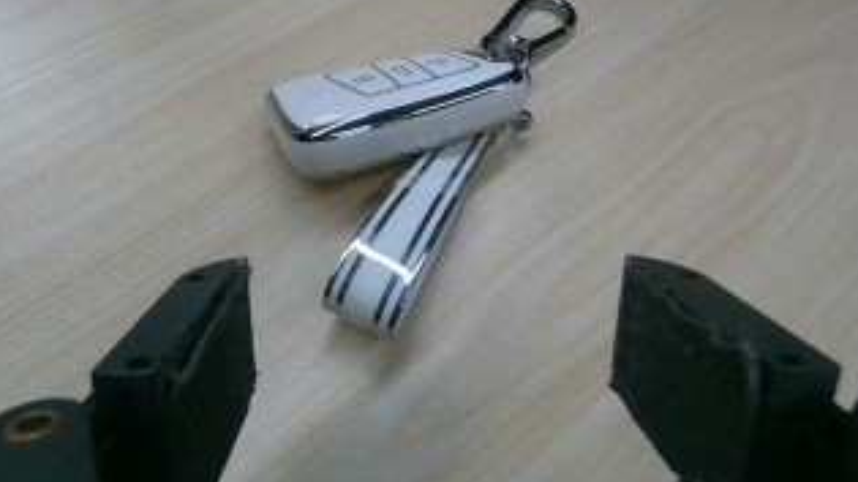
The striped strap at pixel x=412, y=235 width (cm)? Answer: It measures about 1.8 cm.
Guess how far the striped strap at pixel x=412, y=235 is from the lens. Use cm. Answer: Around 13.6 cm.
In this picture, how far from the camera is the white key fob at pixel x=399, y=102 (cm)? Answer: 14.9 cm, roughly.
